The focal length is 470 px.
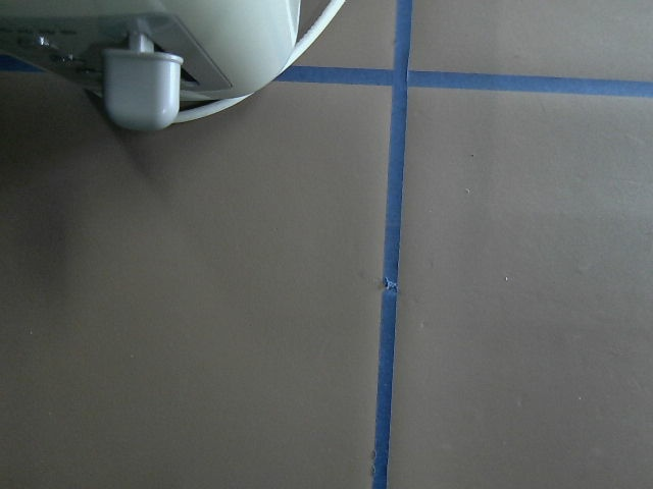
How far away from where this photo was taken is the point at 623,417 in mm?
325

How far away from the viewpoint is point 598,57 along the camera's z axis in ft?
0.986

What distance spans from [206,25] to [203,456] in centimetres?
27.3

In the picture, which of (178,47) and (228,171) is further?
(228,171)

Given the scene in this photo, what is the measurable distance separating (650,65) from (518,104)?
8.8 cm

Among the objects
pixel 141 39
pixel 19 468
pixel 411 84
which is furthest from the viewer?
pixel 19 468

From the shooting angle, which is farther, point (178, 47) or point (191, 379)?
point (191, 379)

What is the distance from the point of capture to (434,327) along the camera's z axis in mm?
317

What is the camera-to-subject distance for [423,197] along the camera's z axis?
1.011 ft

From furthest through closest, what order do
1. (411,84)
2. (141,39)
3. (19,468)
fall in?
(19,468), (411,84), (141,39)

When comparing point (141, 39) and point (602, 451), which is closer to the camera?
point (141, 39)

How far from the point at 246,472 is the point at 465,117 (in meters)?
0.278

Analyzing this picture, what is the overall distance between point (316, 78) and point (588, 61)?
173 millimetres

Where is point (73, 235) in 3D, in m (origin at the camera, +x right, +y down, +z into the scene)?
(-0.164, -0.007, 0.307)

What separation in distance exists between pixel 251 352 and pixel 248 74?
0.176 metres

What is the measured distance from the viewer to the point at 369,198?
30.8 centimetres

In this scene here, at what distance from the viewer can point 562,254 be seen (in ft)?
1.027

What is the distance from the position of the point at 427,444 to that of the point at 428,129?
0.212 metres

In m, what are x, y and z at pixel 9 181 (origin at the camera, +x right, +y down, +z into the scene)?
(-0.203, -0.042, 0.303)

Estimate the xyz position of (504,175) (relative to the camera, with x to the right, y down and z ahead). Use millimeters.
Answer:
(115, -46, 307)

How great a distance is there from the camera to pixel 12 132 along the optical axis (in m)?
0.300

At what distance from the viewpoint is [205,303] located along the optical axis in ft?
1.028

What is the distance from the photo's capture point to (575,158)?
30.7 cm
